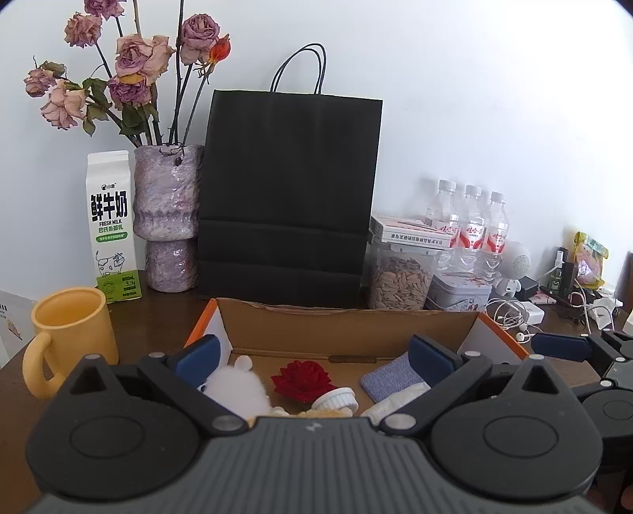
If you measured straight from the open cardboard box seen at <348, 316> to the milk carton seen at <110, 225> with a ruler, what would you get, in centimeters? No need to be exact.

Roughly 36cm in a straight line.

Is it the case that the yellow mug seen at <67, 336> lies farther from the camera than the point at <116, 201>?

no

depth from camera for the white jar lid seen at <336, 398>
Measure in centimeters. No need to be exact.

Approximately 23cm.

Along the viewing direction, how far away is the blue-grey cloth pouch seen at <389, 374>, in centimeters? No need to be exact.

I'd estimate 29cm.

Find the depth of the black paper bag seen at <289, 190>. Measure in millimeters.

The camera is 413mm from the black paper bag seen at <289, 190>.

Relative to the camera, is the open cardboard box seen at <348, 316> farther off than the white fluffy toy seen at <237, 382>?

yes

